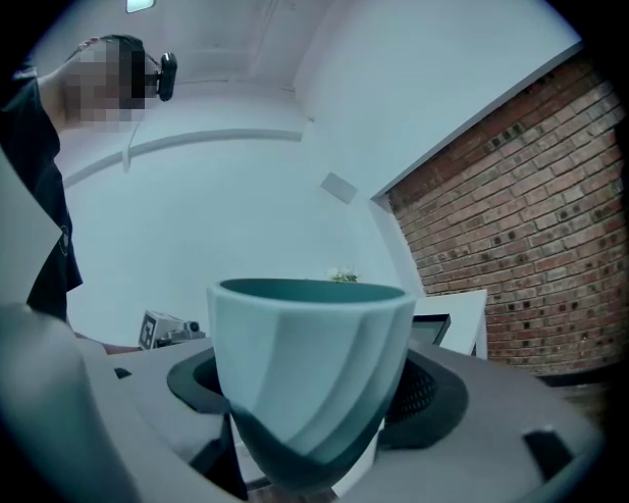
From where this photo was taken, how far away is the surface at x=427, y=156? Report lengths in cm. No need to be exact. approx. 59 cm
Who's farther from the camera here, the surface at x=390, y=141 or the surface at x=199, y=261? the surface at x=390, y=141
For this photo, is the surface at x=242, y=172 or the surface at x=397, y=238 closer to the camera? the surface at x=242, y=172
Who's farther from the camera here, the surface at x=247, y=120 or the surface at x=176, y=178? the surface at x=247, y=120
